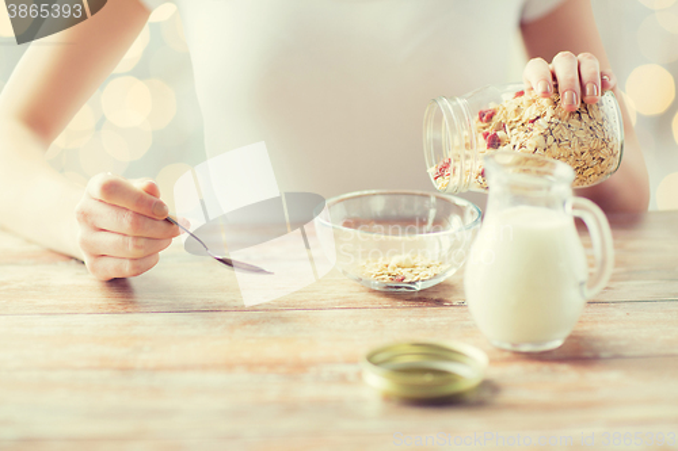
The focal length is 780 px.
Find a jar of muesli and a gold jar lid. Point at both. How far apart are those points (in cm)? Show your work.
Jar of muesli: at (518, 134), depth: about 66.2 cm
Gold jar lid: at (425, 370), depth: about 52.8 cm
Offset across the image: about 20.0 cm
Depth offset = 66.2 - 52.8 = 13.4 cm
Distance = sqrt(offset across the image^2 + depth offset^2) = sqrt(20.0^2 + 13.4^2) = 24.1 cm
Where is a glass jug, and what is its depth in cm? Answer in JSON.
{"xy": [533, 255], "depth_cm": 54.4}
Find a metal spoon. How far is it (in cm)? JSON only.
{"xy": [223, 259], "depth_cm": 75.3}
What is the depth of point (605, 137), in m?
0.664
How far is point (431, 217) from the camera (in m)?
0.779
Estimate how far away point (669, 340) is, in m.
0.584
